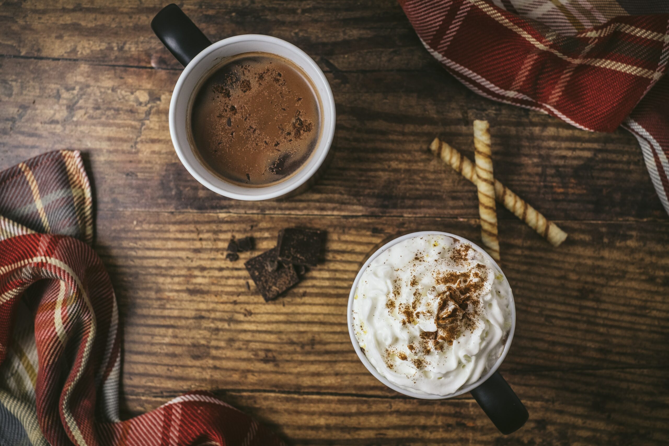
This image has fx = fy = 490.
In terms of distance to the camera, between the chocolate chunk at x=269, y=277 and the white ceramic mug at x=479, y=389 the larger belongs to the chocolate chunk.
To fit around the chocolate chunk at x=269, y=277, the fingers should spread 1.1 inches.
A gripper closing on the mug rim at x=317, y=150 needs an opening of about 3.6 inches.
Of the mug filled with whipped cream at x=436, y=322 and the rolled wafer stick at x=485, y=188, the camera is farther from the rolled wafer stick.
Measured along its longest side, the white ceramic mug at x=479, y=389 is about 4.6 inches.
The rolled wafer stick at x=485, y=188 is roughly 0.4 inches across.
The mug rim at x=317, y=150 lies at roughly 11.5 inches from the camera.
